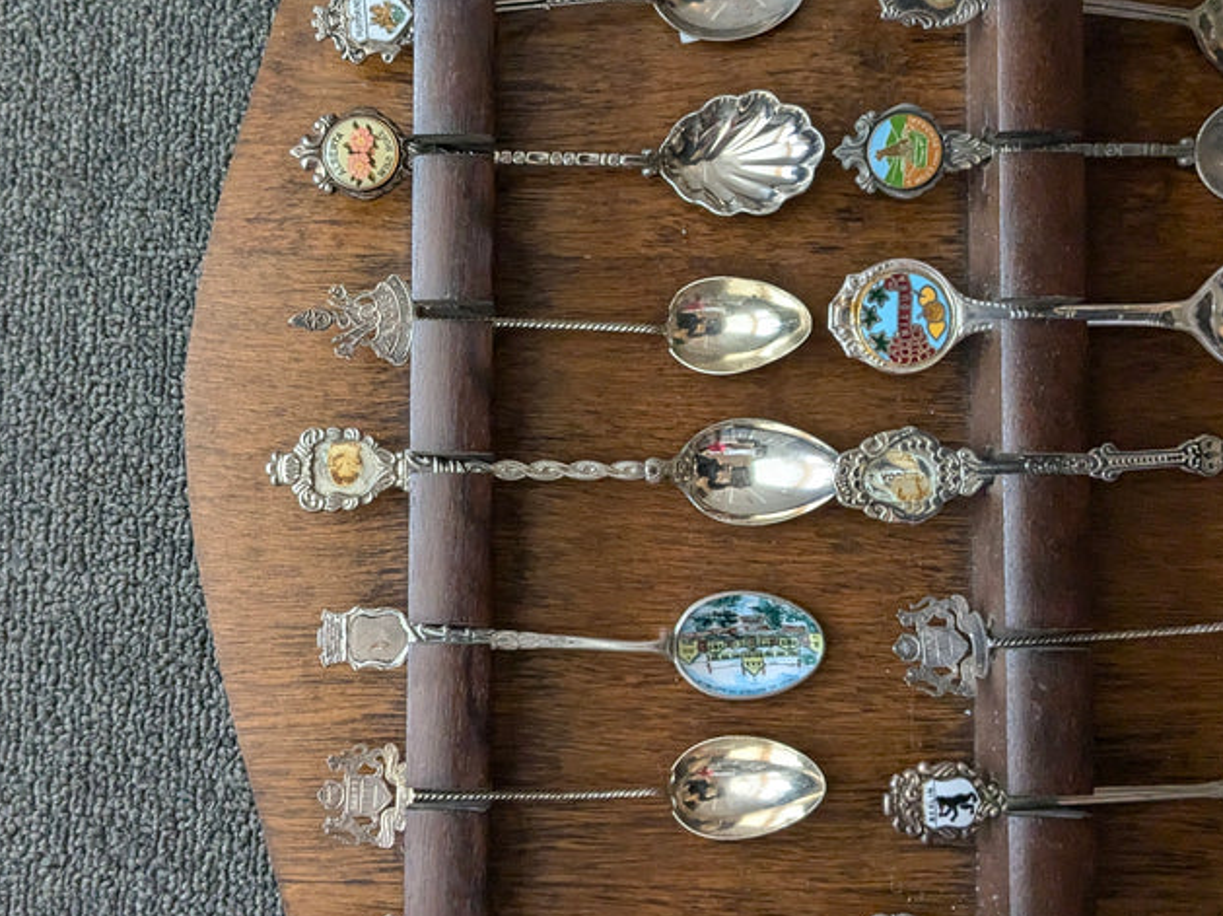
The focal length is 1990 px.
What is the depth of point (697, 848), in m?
0.405
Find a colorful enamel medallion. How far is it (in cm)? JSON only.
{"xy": [747, 646], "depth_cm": 40.4}
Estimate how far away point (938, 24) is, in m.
0.407
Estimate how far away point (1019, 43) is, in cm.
39.3
